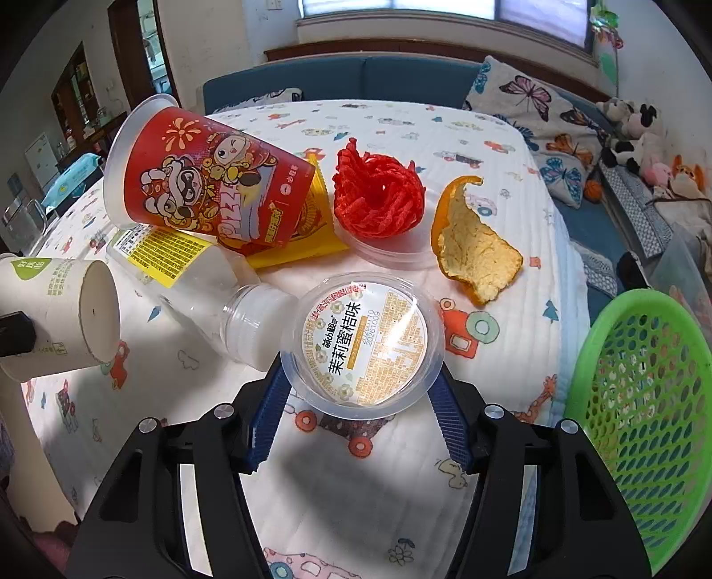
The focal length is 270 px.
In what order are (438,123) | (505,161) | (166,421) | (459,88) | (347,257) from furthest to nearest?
(459,88) → (438,123) → (505,161) → (347,257) → (166,421)

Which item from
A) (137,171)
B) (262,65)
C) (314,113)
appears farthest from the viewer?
(262,65)

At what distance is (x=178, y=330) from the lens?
0.156m

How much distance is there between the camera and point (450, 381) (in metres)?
0.097

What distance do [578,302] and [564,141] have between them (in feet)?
3.214

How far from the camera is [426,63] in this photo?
822mm

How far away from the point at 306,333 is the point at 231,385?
0.194 ft

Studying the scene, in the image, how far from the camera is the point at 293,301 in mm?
121

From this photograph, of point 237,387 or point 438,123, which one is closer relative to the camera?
point 237,387

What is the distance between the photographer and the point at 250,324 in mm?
108

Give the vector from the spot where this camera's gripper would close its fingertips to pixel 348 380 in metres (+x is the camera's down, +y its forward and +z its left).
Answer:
(0.002, -0.020, 0.005)

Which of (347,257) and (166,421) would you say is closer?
(166,421)

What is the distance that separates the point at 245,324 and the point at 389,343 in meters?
0.062

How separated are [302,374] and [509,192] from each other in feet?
0.803

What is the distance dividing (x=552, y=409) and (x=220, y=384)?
0.604 feet

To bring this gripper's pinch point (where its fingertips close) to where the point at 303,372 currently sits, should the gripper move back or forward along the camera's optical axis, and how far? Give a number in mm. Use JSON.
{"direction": "back", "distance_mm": 21}

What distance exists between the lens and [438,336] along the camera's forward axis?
113mm

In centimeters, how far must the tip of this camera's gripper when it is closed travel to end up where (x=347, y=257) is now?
7.9

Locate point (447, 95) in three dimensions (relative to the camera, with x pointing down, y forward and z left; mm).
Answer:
(-778, 875, -361)

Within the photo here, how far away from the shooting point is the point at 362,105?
0.410 meters

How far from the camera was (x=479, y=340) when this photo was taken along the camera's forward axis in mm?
141

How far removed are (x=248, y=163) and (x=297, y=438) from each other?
0.455ft

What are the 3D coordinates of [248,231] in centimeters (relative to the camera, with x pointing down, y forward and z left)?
(-3.0, 13.8, 6.0)

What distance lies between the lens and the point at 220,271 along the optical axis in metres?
0.120

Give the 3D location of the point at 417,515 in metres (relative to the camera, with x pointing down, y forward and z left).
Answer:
(0.103, 0.089, -0.026)

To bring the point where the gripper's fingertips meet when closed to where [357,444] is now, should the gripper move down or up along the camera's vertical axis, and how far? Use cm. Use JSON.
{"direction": "down", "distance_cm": 3.7}

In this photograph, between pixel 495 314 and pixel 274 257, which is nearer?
pixel 495 314
